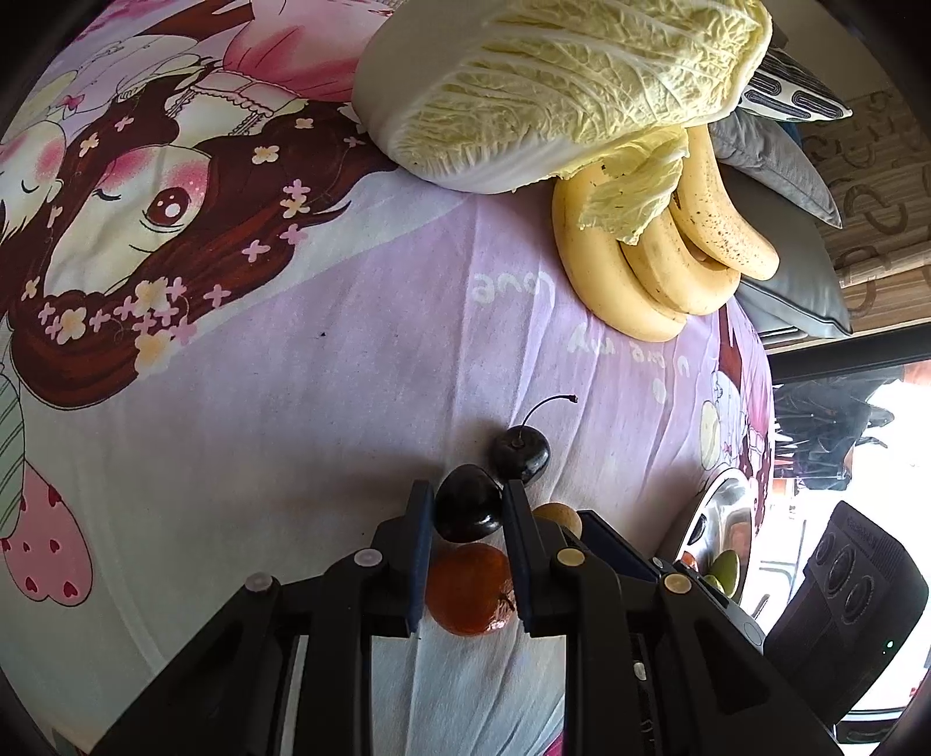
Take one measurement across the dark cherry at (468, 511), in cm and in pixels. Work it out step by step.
Actual size ≈ 2.9 cm
Endpoints: (468, 464), (468, 542)
Apparent size = 542 − 464 = 78 px
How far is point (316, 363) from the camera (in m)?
0.124
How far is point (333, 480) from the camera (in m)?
0.123
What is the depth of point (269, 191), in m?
0.116
